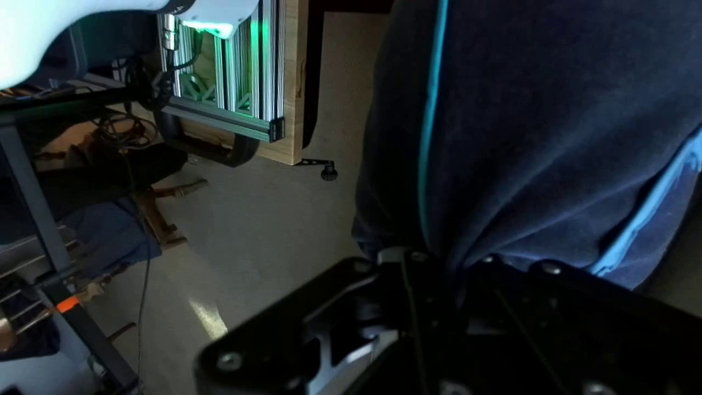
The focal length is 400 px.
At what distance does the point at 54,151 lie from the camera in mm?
1775

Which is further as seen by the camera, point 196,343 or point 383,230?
point 196,343

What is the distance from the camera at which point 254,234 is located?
196.3cm

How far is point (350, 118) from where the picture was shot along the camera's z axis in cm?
148.2

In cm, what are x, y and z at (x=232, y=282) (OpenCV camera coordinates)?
(-66.2, 45.4, 219.2)

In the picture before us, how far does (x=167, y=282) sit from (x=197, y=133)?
2.011m

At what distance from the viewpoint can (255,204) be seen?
1881mm

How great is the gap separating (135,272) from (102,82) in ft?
7.185

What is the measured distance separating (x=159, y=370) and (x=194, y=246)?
1439 millimetres

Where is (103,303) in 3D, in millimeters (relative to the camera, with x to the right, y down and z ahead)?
(-1890, 791, 3041)

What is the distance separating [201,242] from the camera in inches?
86.08

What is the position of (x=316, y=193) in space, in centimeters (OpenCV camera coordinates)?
(-15.5, -2.3, 169.0)

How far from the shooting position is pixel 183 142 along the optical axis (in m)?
0.798

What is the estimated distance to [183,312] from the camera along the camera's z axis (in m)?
2.551

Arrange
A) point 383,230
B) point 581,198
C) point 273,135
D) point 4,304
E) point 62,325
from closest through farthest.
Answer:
point 581,198 → point 383,230 → point 273,135 → point 4,304 → point 62,325

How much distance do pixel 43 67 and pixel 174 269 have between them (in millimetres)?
1990

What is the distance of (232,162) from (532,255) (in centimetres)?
68.9

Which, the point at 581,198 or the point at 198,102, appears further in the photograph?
the point at 198,102

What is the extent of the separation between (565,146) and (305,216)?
167.2cm

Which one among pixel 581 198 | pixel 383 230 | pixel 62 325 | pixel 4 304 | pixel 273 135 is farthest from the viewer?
pixel 62 325

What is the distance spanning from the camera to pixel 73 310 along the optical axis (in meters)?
0.665

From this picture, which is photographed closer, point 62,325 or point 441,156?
point 441,156

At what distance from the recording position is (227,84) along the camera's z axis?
0.685 meters
